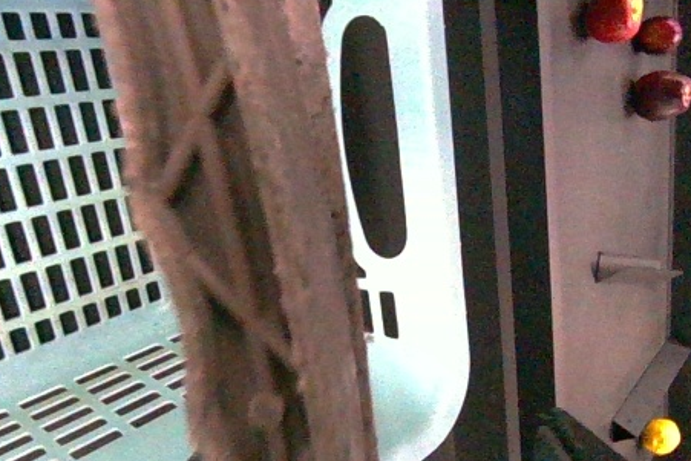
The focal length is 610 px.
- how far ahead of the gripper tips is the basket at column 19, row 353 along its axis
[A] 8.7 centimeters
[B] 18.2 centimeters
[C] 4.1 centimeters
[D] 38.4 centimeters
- [B]
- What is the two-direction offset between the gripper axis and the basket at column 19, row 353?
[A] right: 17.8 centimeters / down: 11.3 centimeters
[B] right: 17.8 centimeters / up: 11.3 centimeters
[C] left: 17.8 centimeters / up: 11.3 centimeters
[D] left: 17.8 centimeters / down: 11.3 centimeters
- [D]
